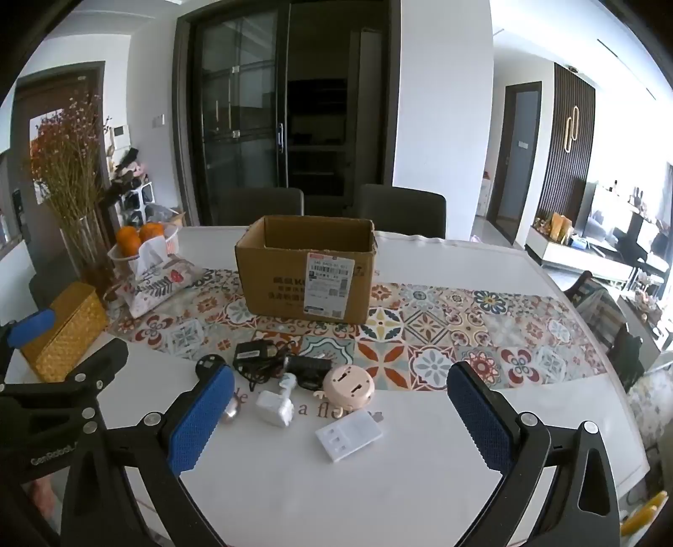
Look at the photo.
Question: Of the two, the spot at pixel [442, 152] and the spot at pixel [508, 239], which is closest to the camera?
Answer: The spot at pixel [442, 152].

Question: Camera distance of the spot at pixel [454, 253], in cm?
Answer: Approx. 74.7 centimetres.

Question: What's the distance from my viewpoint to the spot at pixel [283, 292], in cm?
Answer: Approx. 44.7 centimetres.

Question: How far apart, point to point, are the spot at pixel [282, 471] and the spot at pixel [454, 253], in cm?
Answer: Approx. 73.2 centimetres.

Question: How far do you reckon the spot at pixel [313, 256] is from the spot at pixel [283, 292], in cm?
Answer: Approx. 9.6 centimetres.

